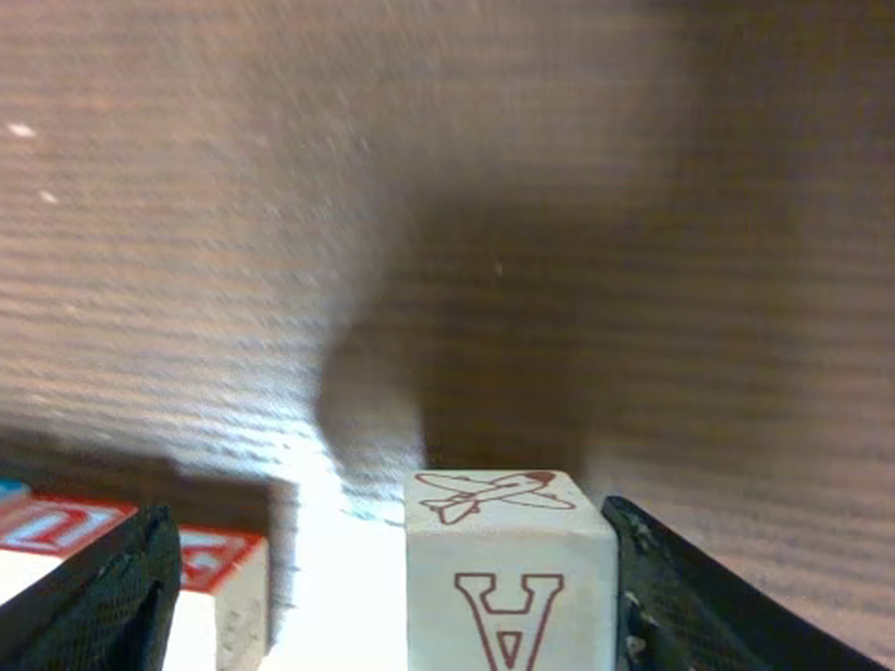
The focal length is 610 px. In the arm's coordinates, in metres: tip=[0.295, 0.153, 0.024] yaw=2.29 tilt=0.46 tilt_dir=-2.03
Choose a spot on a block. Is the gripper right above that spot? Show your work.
Block: pixel (514, 579)
Spot straight below the gripper: (407, 491)
Gap right in the picture ≈ 0.021 m
Gap up in the picture ≈ 0.000 m
Picture right, in the arm's axes = (cos(yaw), sin(yaw)) = (cos(2.29), sin(2.29)) = (-0.659, 0.752)
Picture up, in the arm's axes = (-sin(yaw), cos(yaw)) = (-0.752, -0.659)
Move = gap right × picture right + gap up × picture up = 0.021 × (-0.659, 0.752) + 0.000 × (-0.752, -0.659) = (-0.014, 0.016) m
Target = tip + move = (0.295, 0.153) + (-0.014, 0.016) = (0.281, 0.169) m
Length of the move = √((-0.014)² + 0.016²) = 0.021 m
Lined up (within 0.02 m)? 0.021 ≥ 0.02, so no
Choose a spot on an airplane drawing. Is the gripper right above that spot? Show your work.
Airplane drawing: pixel (514, 489)
Spot straight below the gripper: (407, 491)
Gap right in the picture ≈ 0.021 m
Gap up in the picture ≈ 0.008 m
Picture right, in the arm's axes = (cos(yaw), sin(yaw)) = (cos(2.29), sin(2.29)) = (-0.659, 0.752)
Picture up, in the arm's axes = (-sin(yaw), cos(yaw)) = (-0.752, -0.659)
Move = gap right × picture right + gap up × picture up = 0.021 × (-0.659, 0.752) + 0.008 × (-0.752, -0.659) = (-0.020, 0.011) m
Target = tip + move = (0.295, 0.153) + (-0.020, 0.011) = (0.275, 0.164) m
Length of the move = √((-0.020)² + 0.011²) = 0.023 m
Lined up (within 0.02 m)? 0.023 ≥ 0.02, so no
